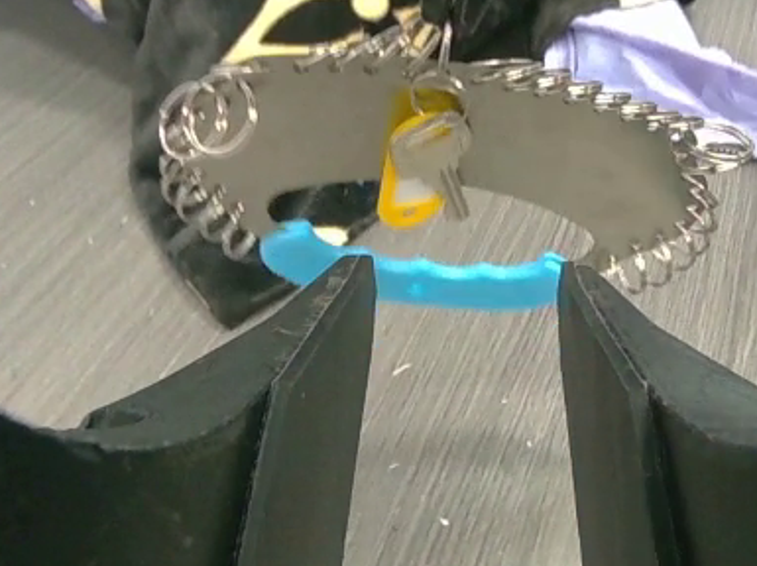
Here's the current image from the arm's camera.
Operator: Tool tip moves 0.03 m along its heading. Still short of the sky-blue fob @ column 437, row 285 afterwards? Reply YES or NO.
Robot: YES
